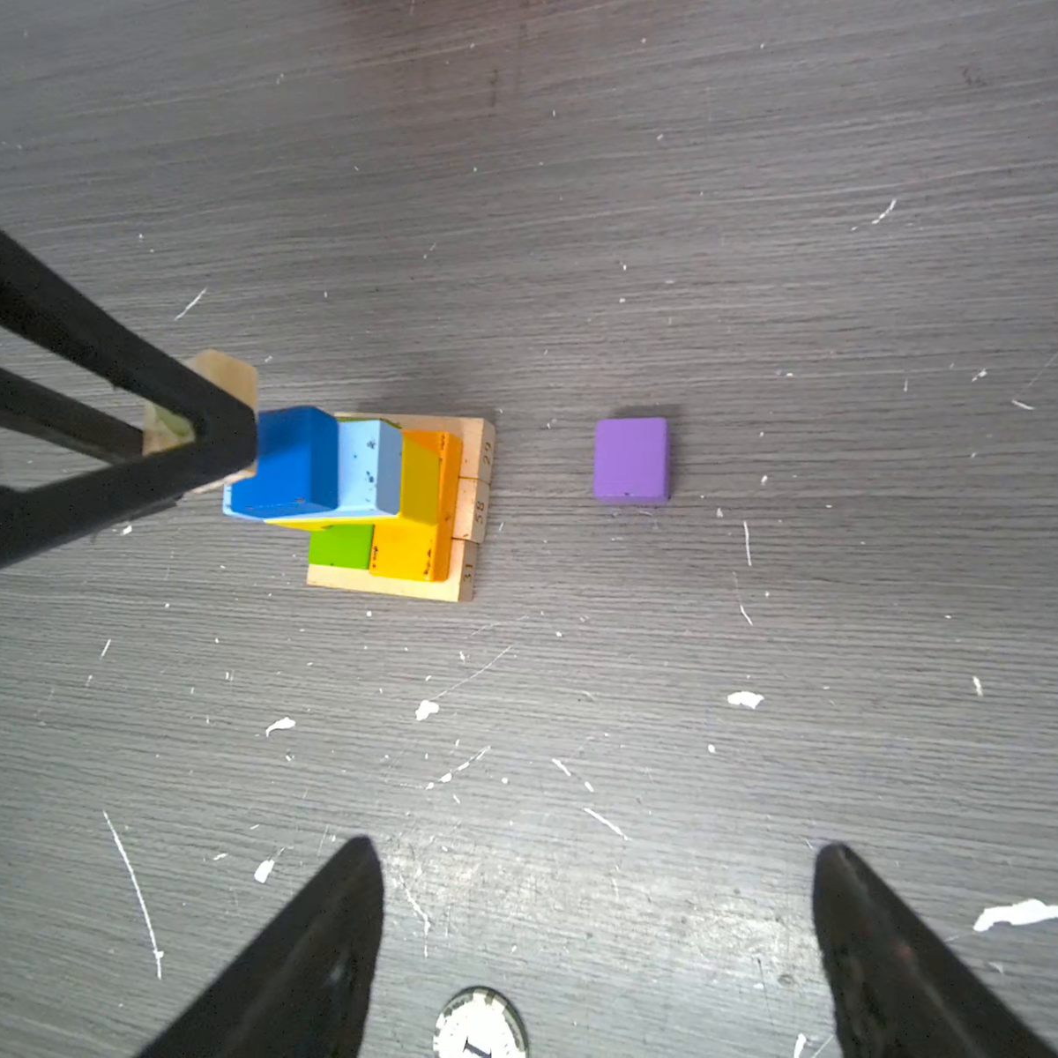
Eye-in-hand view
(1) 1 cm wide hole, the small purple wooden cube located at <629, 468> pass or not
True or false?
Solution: false
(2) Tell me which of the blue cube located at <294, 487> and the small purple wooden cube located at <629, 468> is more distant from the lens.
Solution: the small purple wooden cube
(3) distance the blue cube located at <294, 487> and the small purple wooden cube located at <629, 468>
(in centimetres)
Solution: about 12.0 cm
